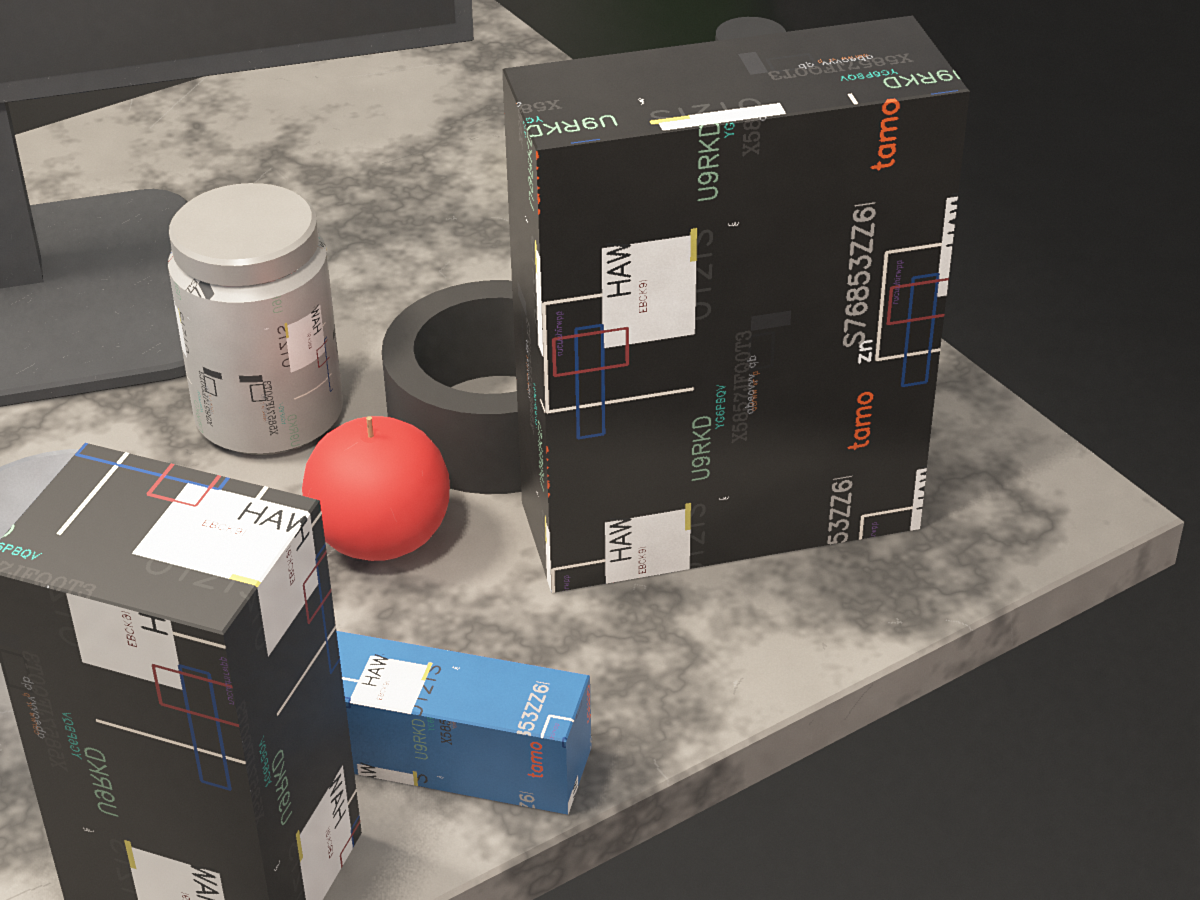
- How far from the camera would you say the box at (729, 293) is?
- 85.8 centimeters
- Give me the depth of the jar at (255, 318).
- 95.9 centimeters
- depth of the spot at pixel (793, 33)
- 86.0 centimeters
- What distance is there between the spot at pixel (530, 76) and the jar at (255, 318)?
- 19.8 centimeters
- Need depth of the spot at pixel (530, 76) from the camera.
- 83.5 centimeters
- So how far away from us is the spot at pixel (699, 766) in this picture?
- 86.2 centimeters
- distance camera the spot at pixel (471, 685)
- 83.7 centimeters
